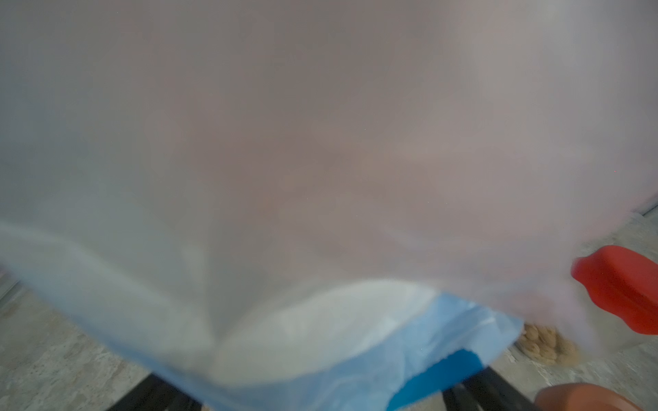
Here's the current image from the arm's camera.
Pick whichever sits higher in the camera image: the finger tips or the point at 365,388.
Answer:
The finger tips
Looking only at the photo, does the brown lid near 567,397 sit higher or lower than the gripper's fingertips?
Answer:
Lower
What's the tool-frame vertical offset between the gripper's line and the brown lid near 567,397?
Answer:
Down by 7 cm
